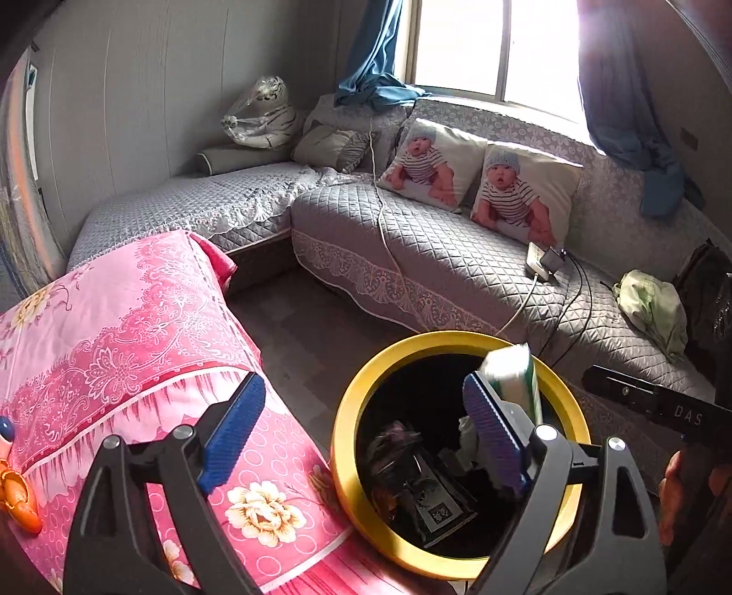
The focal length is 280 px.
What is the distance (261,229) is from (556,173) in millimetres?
1115

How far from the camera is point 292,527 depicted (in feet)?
0.427

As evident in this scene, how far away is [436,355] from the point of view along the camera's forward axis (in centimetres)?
31.4

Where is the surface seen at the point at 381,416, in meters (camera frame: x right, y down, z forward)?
(0.017, 0.136, 0.302)

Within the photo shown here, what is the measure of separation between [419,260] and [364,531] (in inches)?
25.24

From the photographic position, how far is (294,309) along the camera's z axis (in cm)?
112.0

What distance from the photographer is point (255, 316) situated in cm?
107.2

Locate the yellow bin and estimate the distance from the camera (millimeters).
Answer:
(352,394), 246 millimeters

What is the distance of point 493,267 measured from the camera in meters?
0.662

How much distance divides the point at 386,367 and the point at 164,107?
1.903 meters

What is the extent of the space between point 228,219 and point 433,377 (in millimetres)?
888

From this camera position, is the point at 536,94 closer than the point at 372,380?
No

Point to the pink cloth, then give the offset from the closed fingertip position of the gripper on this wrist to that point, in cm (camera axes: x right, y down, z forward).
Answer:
(137,329), offset (-24.7, 0.0, 9.9)

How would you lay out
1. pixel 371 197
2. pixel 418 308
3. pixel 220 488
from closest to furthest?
pixel 220 488
pixel 418 308
pixel 371 197

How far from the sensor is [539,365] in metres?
0.285

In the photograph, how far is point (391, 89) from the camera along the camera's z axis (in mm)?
1282

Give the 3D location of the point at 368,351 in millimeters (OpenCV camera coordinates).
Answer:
(7, 189, 970)

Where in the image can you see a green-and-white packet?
(515,371)

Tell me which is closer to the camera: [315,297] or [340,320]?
[340,320]

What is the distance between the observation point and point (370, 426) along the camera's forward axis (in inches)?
10.98
